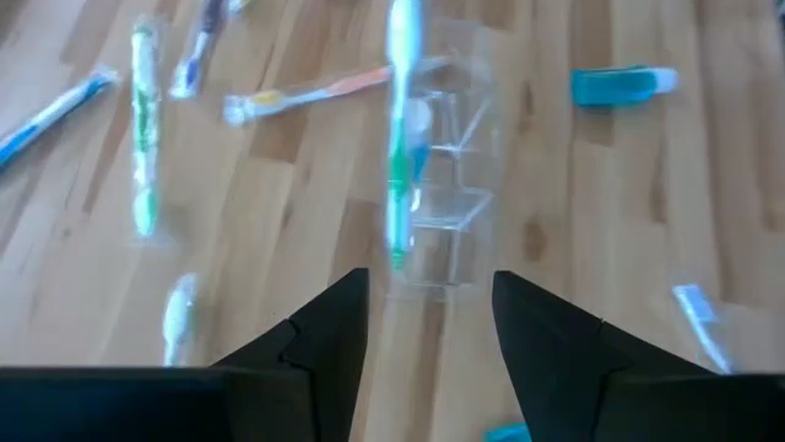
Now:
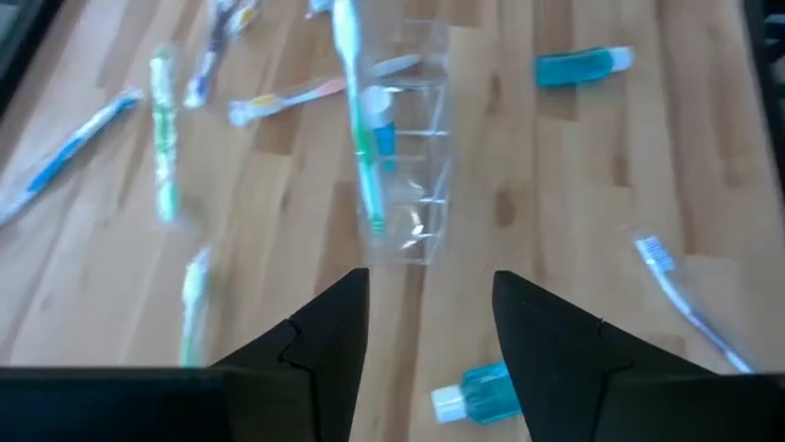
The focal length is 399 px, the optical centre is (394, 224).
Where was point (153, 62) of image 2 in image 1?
[135, 38]
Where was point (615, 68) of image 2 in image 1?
[657, 90]
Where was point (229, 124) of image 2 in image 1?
[222, 121]
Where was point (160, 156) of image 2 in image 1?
[138, 155]
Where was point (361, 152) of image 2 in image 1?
[393, 179]
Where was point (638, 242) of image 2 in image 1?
[677, 289]
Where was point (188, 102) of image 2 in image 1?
[174, 91]
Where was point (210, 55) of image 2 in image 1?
[203, 37]
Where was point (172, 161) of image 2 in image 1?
[152, 162]
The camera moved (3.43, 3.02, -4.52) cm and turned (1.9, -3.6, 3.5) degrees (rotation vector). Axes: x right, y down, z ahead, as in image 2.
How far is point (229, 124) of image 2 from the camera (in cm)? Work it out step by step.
Match in image 1: (222, 121)
Lens distortion: small
Corrected for the turn = (222, 121) rotated by (-1.9, 3.6, -3.5) degrees = (247, 147)
Disparity in y = 147 - 124 = 23 px
Pixels from centre = 147 - 224 = -77 px
Depth = (focal length * move down - pixels from centre * move ahead) / disparity = (399 * 3.02 - (-77) * (-4.52)) / 23 = (1204.98 - 348.04) / 23 = 856.94 / 23 = 37.3 cm
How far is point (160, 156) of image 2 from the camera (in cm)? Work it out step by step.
Match in image 1: (138, 155)
Lens distortion: small
Corrected for the turn = (138, 155) rotated by (-1.9, 3.6, -3.5) degrees = (170, 185)
Disparity in y = 185 - 156 = 29 px
Pixels from centre = 185 - 224 = -39 px
Depth = (focal length * move down - pixels from centre * move ahead) / disparity = (399 * 3.02 - (-39) * (-4.52)) / 29 = (1204.98 - 176.28) / 29 = 1028.7 / 29 = 35.5 cm
